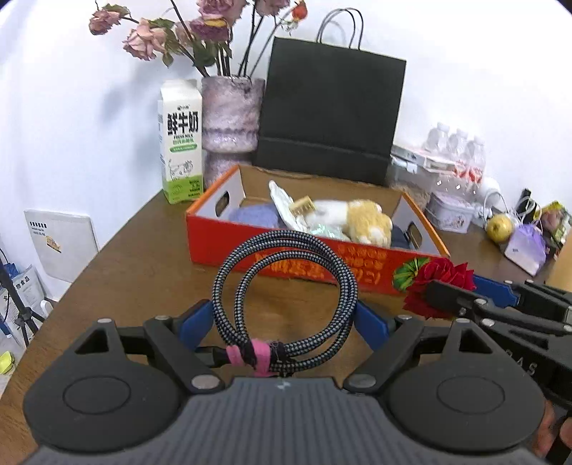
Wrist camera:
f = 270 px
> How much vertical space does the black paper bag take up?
about 11.9 in
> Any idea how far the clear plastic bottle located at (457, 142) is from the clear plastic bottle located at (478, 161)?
about 3.0 in
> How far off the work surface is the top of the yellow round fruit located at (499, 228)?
about 2.5 in
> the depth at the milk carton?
about 15.2 in
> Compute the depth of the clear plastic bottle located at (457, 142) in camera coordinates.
about 20.6 in
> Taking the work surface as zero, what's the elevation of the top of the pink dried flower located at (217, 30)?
about 12.8 in
